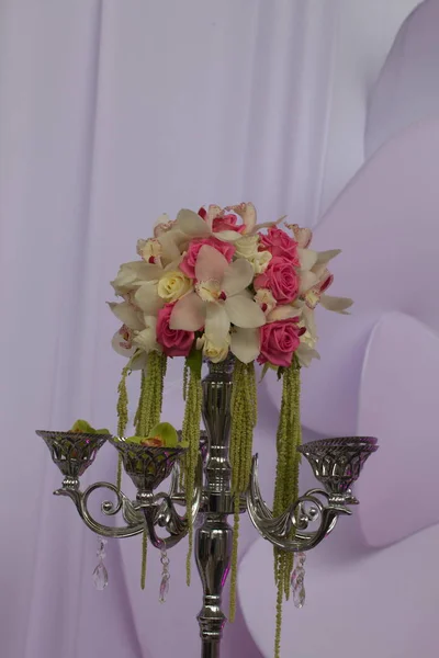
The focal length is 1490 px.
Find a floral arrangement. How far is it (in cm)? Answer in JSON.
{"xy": [215, 321], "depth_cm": 157.7}
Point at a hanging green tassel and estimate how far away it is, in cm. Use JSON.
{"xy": [241, 455], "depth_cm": 161.8}
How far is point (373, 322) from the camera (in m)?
1.989
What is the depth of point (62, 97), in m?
2.120
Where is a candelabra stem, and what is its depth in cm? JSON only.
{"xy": [215, 508], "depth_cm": 167.9}
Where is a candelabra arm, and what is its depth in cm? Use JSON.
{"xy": [293, 517], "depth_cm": 160.8}
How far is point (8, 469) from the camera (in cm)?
205.6
